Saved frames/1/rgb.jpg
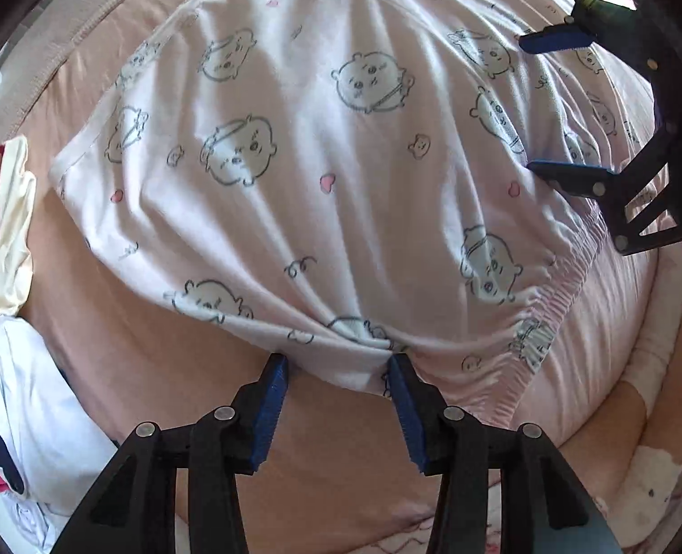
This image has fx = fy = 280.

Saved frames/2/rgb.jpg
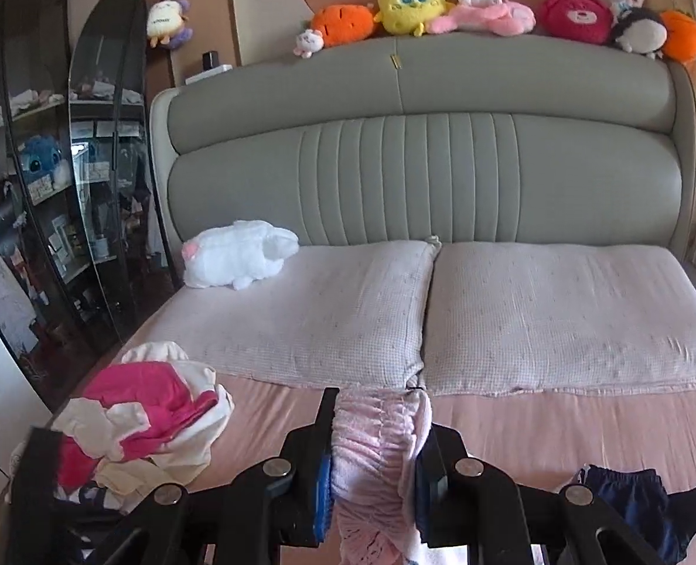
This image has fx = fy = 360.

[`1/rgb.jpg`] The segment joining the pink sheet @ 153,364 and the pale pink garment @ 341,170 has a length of 14 centimeters.
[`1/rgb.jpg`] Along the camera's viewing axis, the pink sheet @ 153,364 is 13 centimeters out.
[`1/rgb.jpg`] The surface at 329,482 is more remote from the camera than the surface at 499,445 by 6 centimeters.
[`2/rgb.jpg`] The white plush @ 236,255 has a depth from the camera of 83 centimeters.
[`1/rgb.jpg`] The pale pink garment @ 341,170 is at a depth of 11 centimeters.
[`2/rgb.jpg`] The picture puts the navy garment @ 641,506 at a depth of 28 centimeters.
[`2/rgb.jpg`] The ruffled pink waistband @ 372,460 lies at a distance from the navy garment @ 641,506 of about 48 centimeters.
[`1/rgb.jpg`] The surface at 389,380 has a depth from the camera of 11 centimeters.
